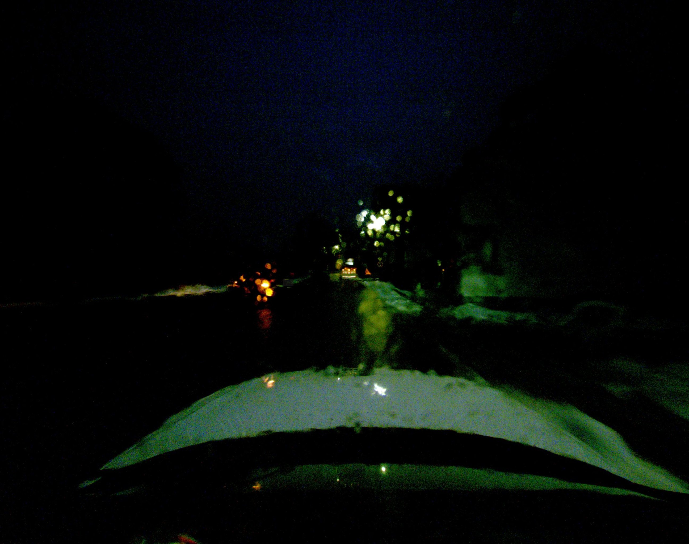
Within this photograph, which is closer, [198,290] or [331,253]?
[198,290]

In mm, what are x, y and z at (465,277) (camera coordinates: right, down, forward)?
(4541, 294, 10128)

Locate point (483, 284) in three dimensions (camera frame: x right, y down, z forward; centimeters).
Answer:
(523, 54, 1003)

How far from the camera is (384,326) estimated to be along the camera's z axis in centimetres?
702

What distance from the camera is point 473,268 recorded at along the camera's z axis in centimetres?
1010

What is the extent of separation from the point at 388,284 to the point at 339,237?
17.5m

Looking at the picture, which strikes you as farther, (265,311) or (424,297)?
(424,297)

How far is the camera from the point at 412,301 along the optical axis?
38.9 ft

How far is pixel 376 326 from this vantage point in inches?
277

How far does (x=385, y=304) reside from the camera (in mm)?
11549

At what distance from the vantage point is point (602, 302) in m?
9.56

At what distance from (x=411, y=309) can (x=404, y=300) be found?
193 cm

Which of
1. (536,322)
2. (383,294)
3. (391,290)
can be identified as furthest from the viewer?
(391,290)

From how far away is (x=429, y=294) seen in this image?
1524 centimetres

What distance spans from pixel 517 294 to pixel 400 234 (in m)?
24.3

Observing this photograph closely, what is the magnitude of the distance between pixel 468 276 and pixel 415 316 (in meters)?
3.37

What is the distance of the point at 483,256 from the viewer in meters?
10.1

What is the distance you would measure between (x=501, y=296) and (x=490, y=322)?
2966 mm

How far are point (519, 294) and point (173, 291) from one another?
2526cm

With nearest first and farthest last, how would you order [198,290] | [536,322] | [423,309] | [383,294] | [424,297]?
[536,322] < [423,309] < [424,297] < [383,294] < [198,290]

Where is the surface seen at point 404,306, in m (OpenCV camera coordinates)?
(2.12, 1.36, 9.81)

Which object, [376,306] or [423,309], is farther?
[376,306]

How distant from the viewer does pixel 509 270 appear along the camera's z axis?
9985mm
